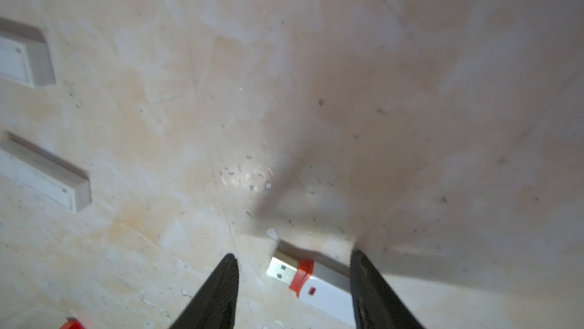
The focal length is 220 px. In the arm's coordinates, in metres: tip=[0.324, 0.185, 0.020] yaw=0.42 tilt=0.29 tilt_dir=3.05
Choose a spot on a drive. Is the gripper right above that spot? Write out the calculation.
Drive: pixel (321, 285)
Going straight down, the gripper lands at: (301, 245)
Offset right in the image: about 0.011 m
Offset up in the image: about -0.016 m
Image right, in the arm's axes = (cos(yaw), sin(yaw)) = (cos(0.42), sin(0.42)) = (0.913, 0.408)
Image up, in the arm's axes = (-sin(yaw), cos(yaw)) = (-0.408, 0.913)
Move = offset right * image right + offset up * image up = 0.011 * (0.913, 0.408) + (-0.016) * (-0.408, 0.913) = (0.017, -0.010) m
Goal = tip + move = (0.324, 0.185) + (0.017, -0.010) = (0.341, 0.175) m
Length of the move = sqrt(0.017^2 + (-0.010)^2) = 0.01972 m
Lined up (within 0.02 m)? 0.01972 < 0.02, so yes
